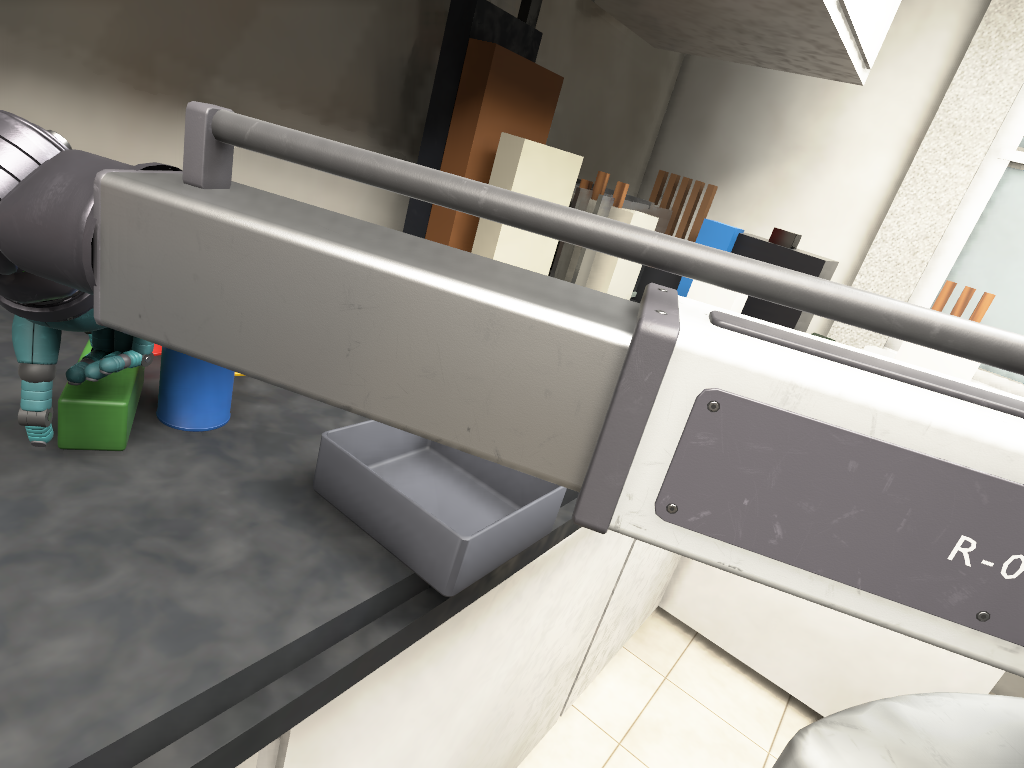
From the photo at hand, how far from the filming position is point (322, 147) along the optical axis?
0.280m

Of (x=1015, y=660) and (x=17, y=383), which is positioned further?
(x=17, y=383)

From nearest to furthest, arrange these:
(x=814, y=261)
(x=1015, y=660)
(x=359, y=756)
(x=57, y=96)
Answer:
(x=1015, y=660) < (x=359, y=756) < (x=57, y=96) < (x=814, y=261)

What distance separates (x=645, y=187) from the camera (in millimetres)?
2512

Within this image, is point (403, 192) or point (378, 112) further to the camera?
point (378, 112)

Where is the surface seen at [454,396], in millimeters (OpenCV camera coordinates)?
(-25, 5, 267)

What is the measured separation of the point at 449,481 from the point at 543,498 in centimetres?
12.9

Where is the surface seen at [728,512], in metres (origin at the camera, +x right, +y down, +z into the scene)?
(0.086, 0.051, 0.243)

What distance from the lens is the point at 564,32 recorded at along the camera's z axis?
5.723 feet

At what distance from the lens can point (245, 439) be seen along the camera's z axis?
24.21 inches

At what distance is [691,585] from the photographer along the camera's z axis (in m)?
1.855

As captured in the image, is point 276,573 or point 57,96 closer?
point 276,573

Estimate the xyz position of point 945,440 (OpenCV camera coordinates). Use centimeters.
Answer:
(15.4, 2.0, 21.7)

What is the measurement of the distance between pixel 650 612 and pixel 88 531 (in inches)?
66.64

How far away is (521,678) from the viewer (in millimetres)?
1023

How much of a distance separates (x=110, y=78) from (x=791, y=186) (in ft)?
6.783

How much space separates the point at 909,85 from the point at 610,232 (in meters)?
2.284

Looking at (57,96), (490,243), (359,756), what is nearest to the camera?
(359,756)

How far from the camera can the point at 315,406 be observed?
717 millimetres

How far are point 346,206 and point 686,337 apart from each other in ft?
4.330

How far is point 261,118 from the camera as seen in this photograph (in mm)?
1166

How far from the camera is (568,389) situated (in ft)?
0.832

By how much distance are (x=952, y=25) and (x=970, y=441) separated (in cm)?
233.5
